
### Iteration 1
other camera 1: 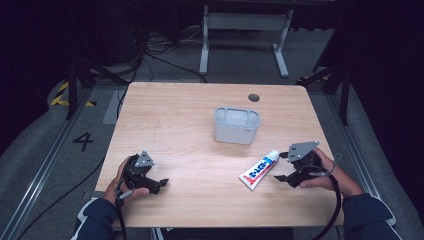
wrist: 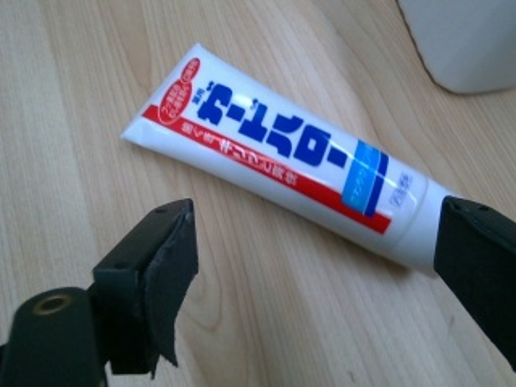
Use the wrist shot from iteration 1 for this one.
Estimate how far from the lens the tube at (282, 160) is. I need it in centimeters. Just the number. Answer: 14.2
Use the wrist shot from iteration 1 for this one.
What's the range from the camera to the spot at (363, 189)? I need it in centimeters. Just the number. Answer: 13.6

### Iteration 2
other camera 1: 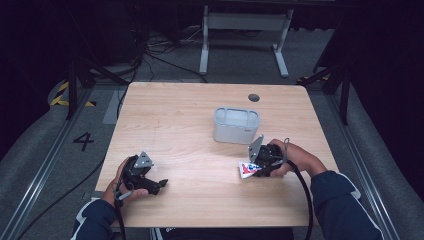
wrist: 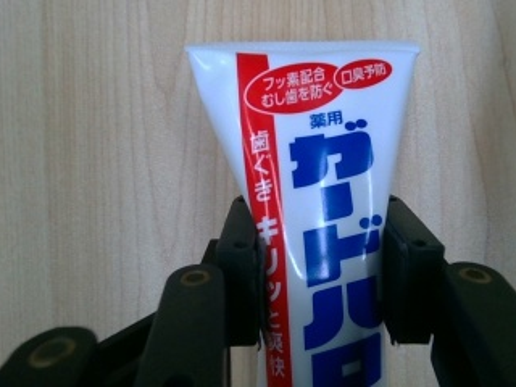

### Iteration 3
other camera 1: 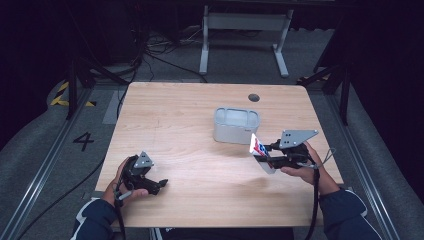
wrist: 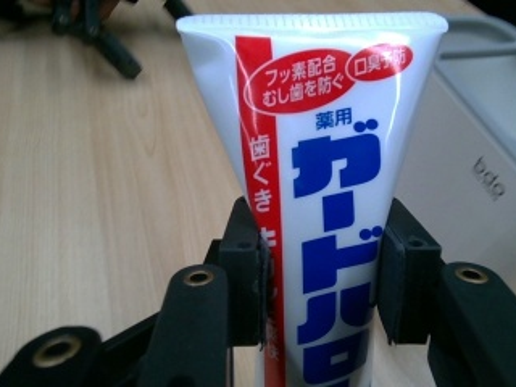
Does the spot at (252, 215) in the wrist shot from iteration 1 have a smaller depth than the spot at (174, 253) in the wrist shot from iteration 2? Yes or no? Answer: no
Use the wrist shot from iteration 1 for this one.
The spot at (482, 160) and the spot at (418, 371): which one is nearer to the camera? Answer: spot at (418, 371)
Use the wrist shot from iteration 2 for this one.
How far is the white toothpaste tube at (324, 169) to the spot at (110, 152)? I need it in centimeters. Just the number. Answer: 7.8
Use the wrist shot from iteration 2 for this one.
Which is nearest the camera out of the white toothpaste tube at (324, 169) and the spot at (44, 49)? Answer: white toothpaste tube at (324, 169)
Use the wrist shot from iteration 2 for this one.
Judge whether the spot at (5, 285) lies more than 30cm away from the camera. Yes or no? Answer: no
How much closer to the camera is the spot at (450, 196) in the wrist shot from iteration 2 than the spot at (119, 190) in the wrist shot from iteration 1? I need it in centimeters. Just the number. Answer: 5.0
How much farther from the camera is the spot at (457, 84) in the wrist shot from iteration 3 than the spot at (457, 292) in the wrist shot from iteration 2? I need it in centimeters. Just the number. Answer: 9.8
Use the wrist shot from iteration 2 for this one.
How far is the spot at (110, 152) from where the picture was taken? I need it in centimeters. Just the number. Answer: 11.9
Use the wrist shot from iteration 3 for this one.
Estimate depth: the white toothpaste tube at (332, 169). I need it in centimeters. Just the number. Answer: 7.3
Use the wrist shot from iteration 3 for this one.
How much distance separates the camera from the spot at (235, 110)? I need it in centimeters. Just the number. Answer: 7.0
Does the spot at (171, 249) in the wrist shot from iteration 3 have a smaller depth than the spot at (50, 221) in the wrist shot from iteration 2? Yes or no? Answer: no
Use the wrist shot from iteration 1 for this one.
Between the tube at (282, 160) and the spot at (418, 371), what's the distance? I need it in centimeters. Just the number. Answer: 11.2
